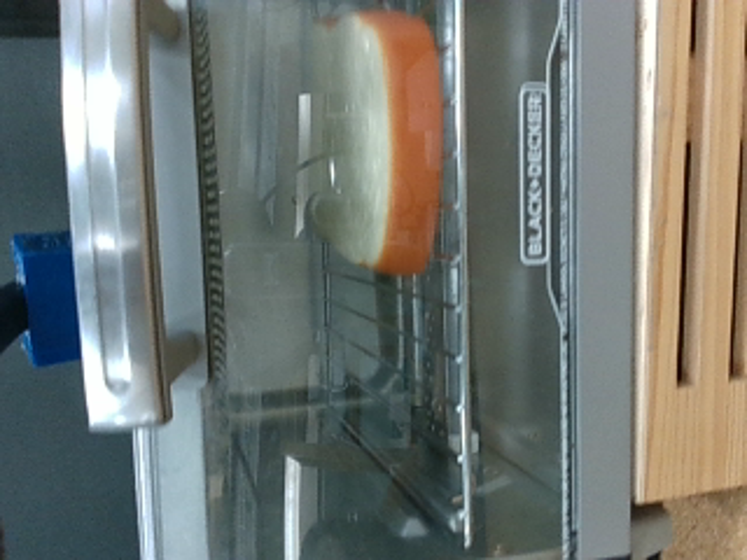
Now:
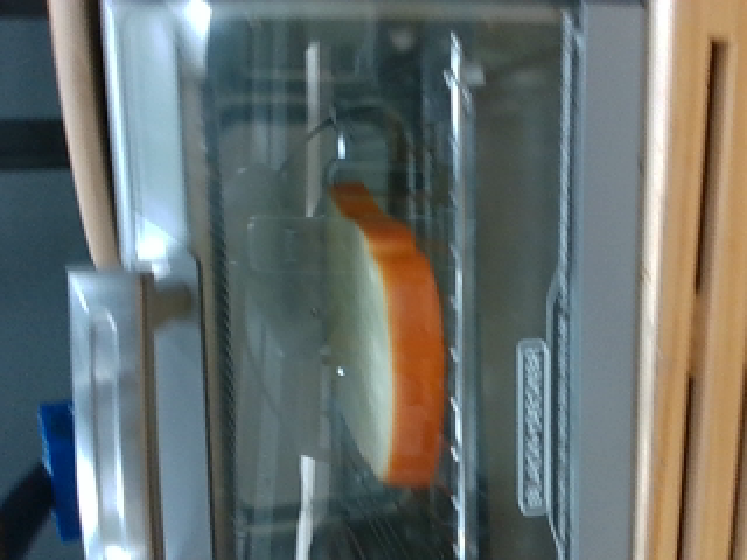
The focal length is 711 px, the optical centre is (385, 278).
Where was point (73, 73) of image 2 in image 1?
out of view
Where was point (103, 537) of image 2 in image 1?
[97, 218]
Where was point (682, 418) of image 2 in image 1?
[683, 181]
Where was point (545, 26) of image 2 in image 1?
out of view
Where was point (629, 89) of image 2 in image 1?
out of view
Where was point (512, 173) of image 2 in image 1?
out of view
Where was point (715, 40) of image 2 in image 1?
out of view
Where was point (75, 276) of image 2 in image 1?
out of view
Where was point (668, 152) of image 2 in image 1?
out of view
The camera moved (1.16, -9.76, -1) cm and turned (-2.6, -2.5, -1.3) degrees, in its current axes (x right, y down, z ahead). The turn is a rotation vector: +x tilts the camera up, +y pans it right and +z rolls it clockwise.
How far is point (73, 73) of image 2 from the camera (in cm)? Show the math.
In image 1: out of view, so can't triangulate
Estimated depth ≈ 27.3 cm
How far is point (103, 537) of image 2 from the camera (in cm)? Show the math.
In image 1: (97, 218)
Lens distortion: small
Corrected for the turn = (97, 218) rotated by (2.6, 2.5, 1.3) degrees = (133, 181)
Parallax in y = 181 - 537 = -356 px
Pixels from centre = 181 - 278 = -97 px
Depth = (focal length · move down - pixels from centre · move ahead) / parallax = (711 · (-9.76) - (-97) · (-1)) / (-356) = (-6939.36 - 97) / (-356) = -7036.36 / (-356) = 19.8 cm
